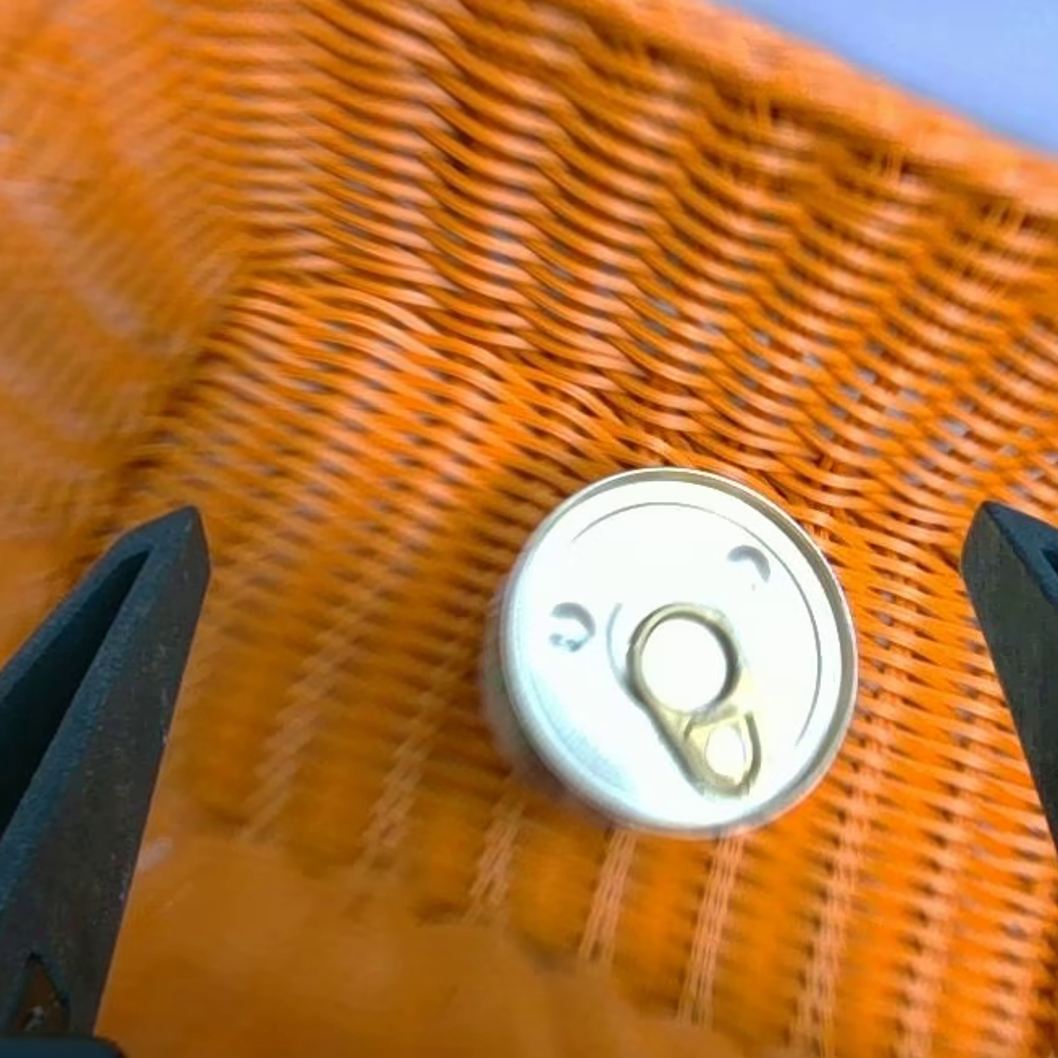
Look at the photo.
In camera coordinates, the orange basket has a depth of 9.3 inches.
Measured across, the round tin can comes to 2.6 inches.
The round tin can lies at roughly 7.5 inches from the camera.
